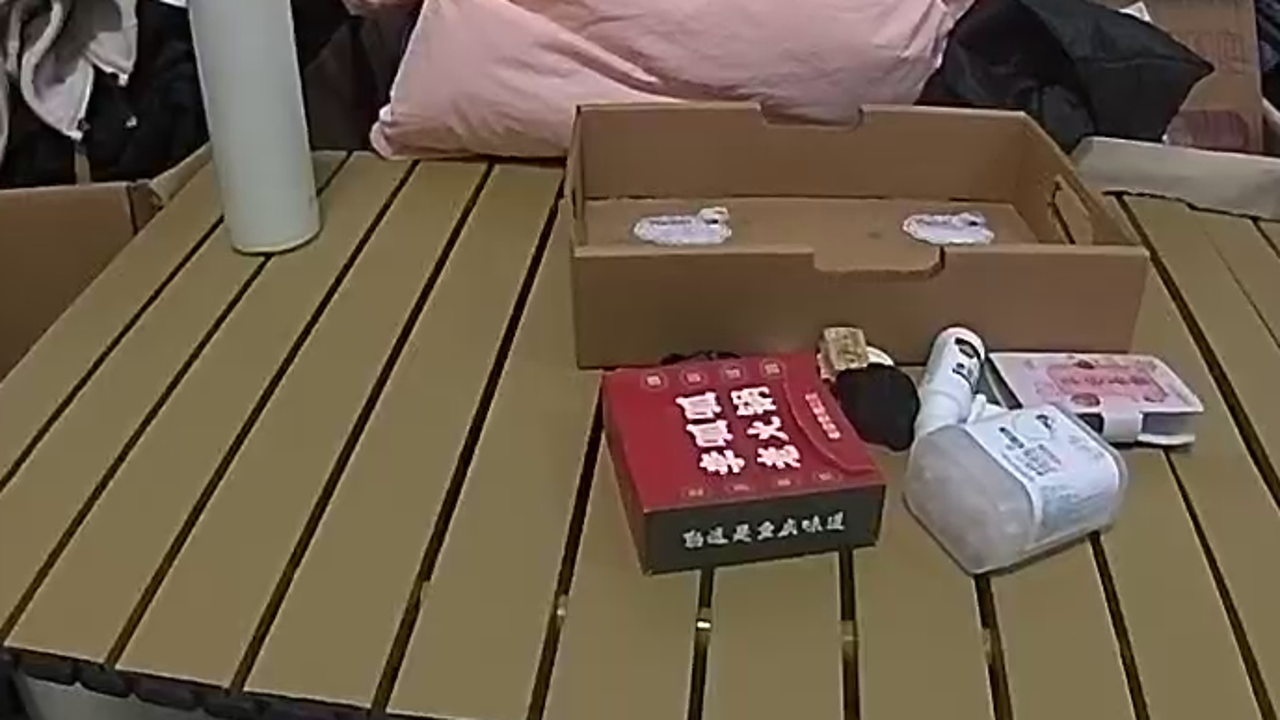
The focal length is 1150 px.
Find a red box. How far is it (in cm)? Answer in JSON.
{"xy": [735, 464], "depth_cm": 47.8}
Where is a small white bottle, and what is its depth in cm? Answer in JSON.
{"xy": [947, 367], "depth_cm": 53.5}
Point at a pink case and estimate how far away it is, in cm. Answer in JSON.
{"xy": [1107, 393], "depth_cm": 52.4}
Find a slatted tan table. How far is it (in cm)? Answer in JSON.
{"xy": [352, 458], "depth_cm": 54.7}
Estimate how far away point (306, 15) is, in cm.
96.1
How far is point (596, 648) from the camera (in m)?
0.442
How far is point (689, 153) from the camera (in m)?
0.731
